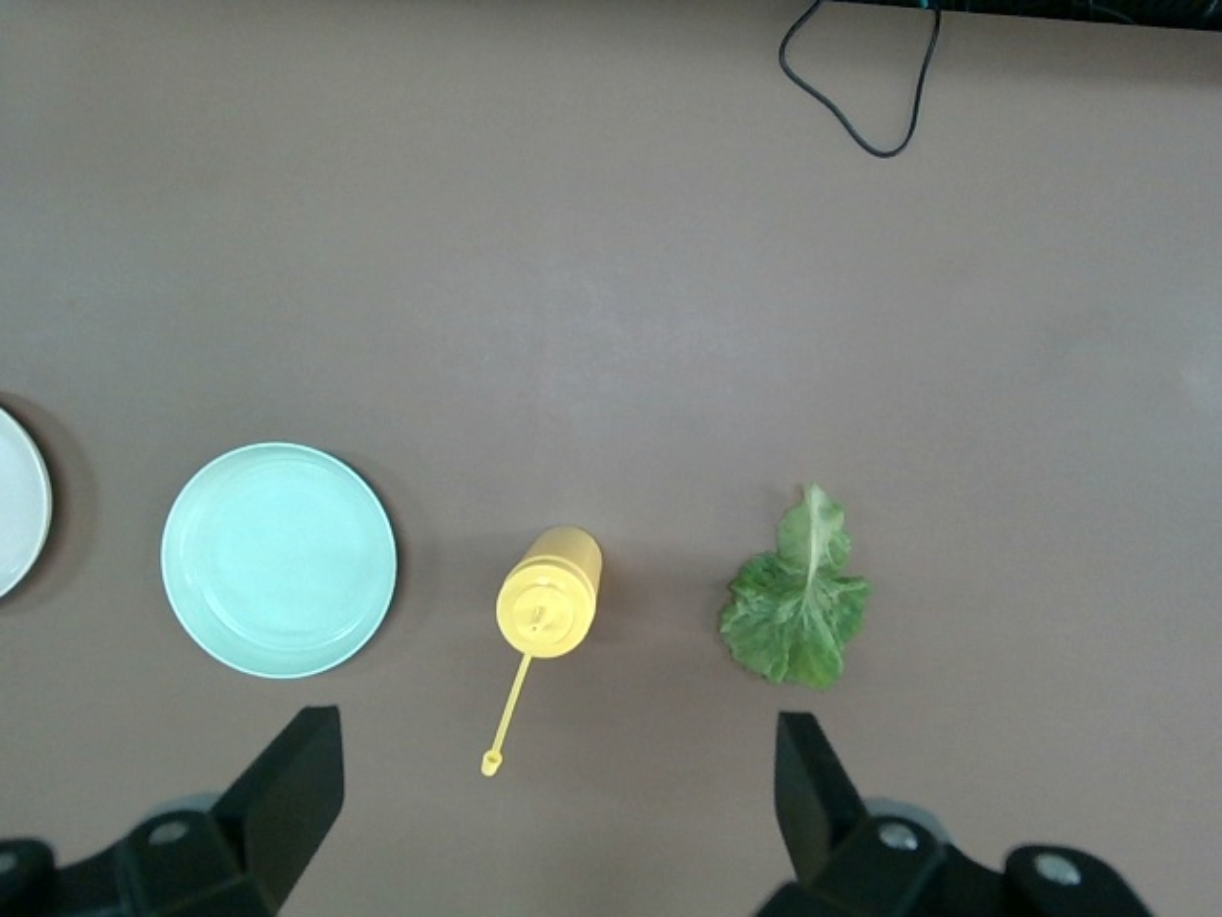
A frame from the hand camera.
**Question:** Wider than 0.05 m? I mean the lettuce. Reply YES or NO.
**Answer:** YES

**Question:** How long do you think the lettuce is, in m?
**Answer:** 0.158 m

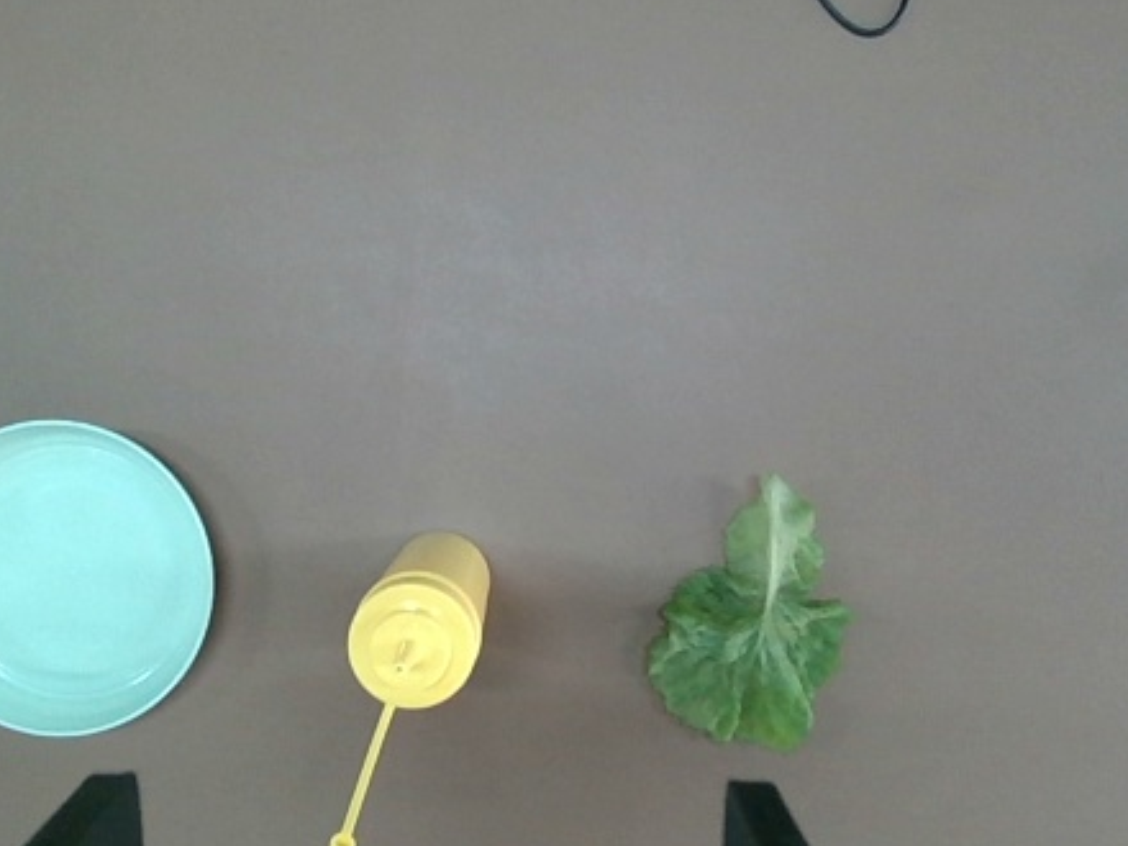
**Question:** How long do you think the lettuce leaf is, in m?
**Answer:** 0.158 m

